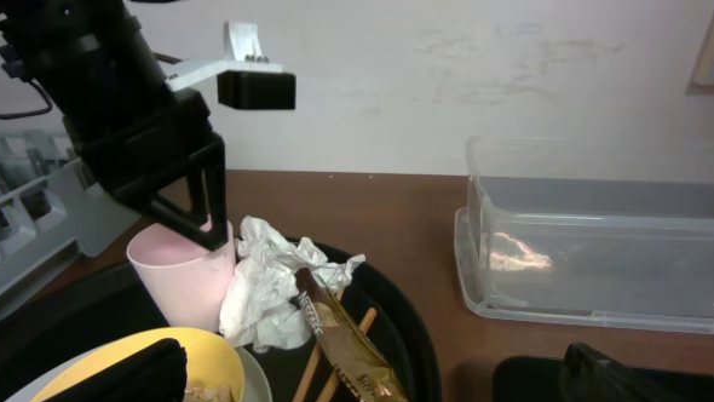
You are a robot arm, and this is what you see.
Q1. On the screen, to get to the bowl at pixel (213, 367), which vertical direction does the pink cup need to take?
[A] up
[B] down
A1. B

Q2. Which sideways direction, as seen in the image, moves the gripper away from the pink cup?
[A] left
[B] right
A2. B

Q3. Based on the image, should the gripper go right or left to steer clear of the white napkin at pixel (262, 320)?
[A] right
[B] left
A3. A

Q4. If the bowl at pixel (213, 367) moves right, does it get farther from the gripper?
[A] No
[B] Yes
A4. A

